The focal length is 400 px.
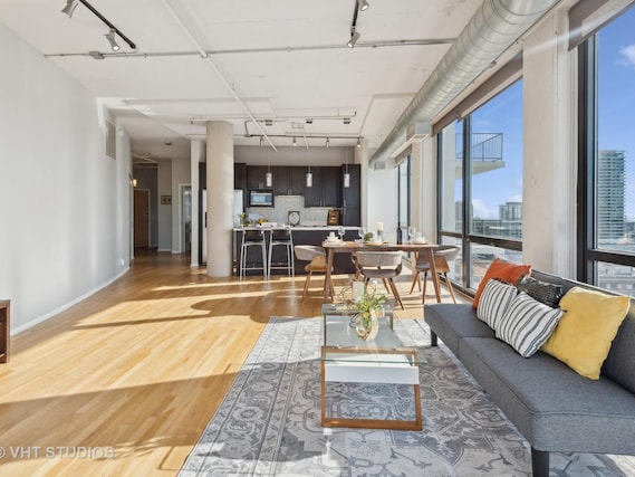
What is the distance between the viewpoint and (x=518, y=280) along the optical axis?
3173 millimetres

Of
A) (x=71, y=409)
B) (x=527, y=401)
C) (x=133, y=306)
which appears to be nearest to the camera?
(x=527, y=401)

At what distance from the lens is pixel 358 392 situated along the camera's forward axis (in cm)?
275

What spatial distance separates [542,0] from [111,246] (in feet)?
23.5

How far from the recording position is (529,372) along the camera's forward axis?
2063 mm

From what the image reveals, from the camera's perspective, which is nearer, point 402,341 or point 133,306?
point 402,341

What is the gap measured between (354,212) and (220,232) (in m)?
3.92

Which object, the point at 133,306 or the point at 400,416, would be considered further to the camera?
the point at 133,306

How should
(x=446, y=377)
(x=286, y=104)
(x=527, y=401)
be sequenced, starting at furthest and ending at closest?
1. (x=286, y=104)
2. (x=446, y=377)
3. (x=527, y=401)

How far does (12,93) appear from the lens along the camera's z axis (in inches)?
161

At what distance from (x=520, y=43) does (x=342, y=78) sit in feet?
7.61

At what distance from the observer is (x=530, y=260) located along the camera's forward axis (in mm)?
4010

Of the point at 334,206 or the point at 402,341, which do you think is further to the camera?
the point at 334,206

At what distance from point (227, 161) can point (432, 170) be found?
4080 millimetres

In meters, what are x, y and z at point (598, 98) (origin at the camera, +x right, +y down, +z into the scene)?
(2.32, -1.15, 3.36)

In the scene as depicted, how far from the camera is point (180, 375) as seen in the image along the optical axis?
10.0 feet

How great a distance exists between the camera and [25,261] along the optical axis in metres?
4.35

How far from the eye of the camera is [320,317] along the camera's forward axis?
4747 mm

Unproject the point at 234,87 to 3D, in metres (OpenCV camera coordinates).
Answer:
(-1.25, -2.27, 6.06)

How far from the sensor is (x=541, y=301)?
2.65 meters

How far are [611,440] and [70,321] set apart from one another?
508cm

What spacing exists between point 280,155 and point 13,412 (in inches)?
370

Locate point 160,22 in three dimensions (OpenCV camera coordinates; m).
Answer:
(-1.59, -2.17, 4.04)
